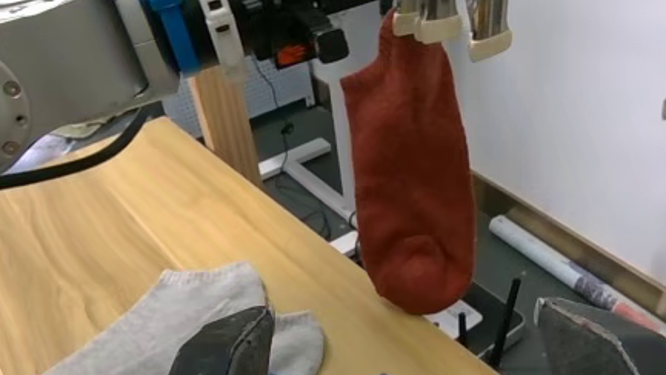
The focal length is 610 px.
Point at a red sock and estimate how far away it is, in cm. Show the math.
Pixel: (414, 205)
Endpoints: (354, 169), (466, 156)
Span in pixels = sqrt((466 - 354)^2 + (169 - 156)^2) = 113 px
Physical span ≈ 6.8 cm
Distance = focal length * physical span / span in pixels = 610 * 6.8 / 113 = 36.7 cm
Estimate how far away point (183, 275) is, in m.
0.443
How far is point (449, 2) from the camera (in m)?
0.294
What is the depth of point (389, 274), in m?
0.399
